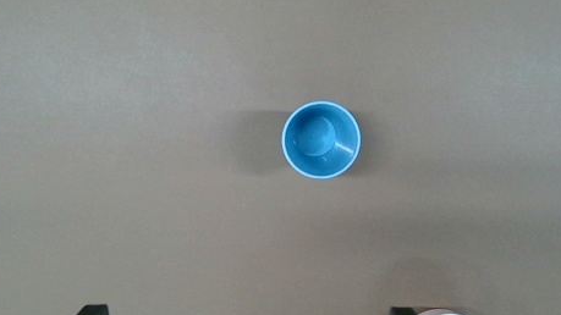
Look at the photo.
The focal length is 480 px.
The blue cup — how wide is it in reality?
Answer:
9.2 cm
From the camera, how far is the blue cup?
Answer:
60.3 cm
